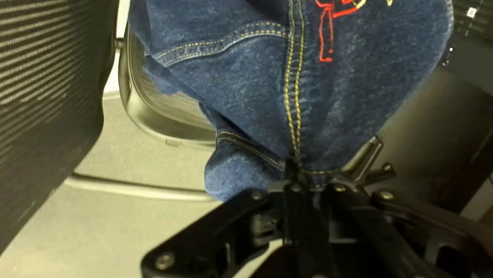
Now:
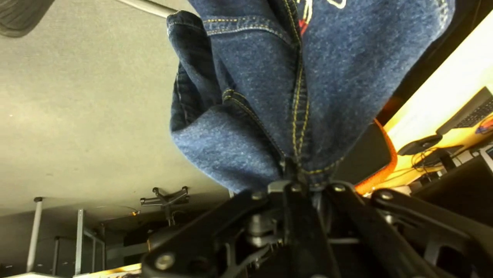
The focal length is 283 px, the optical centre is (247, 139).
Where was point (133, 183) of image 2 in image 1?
out of view
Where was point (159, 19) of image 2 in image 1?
[175, 157]
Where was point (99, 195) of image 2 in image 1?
out of view
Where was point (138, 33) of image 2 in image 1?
[153, 172]
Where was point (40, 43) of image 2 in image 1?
[52, 194]
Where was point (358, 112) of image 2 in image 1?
moved
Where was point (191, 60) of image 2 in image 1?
moved
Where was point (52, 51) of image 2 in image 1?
[64, 200]
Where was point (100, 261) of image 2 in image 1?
out of view
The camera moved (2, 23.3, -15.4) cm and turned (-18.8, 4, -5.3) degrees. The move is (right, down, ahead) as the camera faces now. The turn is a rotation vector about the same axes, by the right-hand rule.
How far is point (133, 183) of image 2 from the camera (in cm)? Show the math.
In image 1: out of view, so can't triangulate
Depth ≈ 320.4 cm
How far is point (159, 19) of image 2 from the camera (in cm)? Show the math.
In image 1: (175, 157)
Lens distortion: small
Corrected for the turn = (175, 157) rotated by (18.8, -4, 5.3) degrees = (153, 54)
Shift in y = 54 - 19 = 35 px
Pixels from centre = 54 - 139 = -85 px
Depth = (focal length × move down - pixels from centre × move ahead) / shift = (283 × 23.3 - (-85) × (-15.4)) / 35 = (6593.9 - 1309) / 35 = 5284.9 / 35 = 151.0 cm
